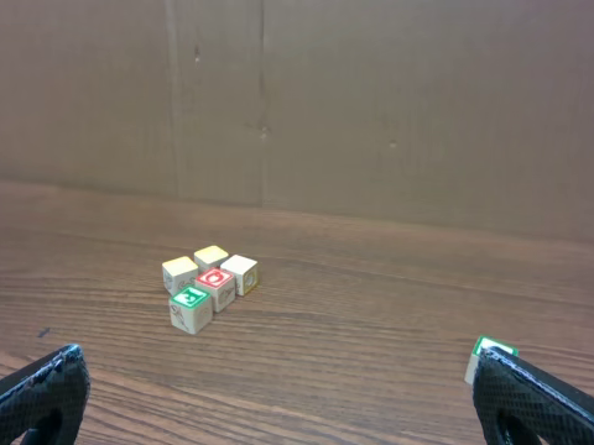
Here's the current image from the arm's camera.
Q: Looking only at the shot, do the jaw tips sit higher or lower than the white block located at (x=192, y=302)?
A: In the shot, the jaw tips appear lower than the white block located at (x=192, y=302).
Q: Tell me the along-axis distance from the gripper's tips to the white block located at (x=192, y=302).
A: 23.7 centimeters along the approach axis.
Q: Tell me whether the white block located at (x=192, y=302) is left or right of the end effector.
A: From what I can see, left.
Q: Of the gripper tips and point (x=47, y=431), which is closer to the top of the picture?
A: The gripper tips are closer to the top edge than point (x=47, y=431).
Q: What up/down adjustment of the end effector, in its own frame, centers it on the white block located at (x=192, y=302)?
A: Move 15.4 centimeters down.
